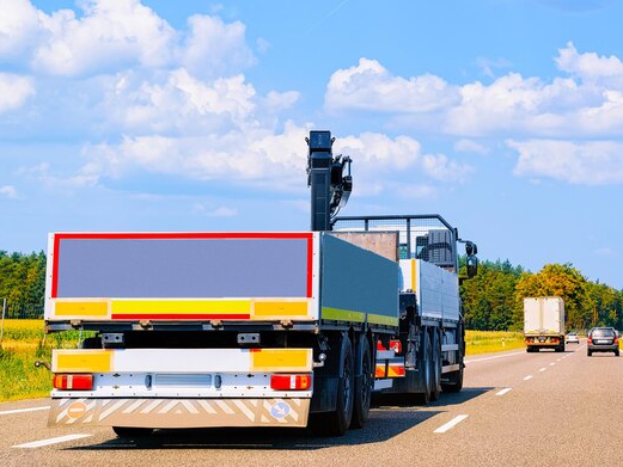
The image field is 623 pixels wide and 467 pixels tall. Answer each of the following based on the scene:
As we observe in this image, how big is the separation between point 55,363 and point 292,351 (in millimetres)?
2343

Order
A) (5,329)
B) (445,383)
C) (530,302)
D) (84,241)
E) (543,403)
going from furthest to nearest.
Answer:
(5,329)
(530,302)
(445,383)
(543,403)
(84,241)

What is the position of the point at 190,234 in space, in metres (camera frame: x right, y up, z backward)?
(-1.21, -0.01, -10.83)

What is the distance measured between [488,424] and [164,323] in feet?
16.1

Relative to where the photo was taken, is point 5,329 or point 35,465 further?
point 5,329

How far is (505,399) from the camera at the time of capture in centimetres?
1859

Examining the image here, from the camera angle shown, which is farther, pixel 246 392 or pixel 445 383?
pixel 445 383

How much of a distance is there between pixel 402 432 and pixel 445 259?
9.00 m

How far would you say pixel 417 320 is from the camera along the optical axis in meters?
16.7

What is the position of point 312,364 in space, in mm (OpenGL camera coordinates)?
(12, -1283, -10494)

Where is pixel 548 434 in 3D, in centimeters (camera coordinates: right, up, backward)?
(272, -231, -1230)

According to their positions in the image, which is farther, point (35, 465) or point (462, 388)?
point (462, 388)

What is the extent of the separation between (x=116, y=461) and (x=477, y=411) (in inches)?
293

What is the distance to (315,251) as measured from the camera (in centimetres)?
1058

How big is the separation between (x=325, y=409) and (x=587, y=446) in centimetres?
275

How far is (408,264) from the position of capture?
1690 cm

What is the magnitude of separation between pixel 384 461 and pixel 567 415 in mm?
6316

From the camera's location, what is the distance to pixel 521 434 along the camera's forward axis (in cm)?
1225

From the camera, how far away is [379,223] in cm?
2007

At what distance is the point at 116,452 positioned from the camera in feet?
34.2

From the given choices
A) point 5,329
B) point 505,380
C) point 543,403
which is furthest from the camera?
point 5,329

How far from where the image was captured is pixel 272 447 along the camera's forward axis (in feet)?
35.6

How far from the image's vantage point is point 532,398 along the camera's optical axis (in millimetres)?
18943
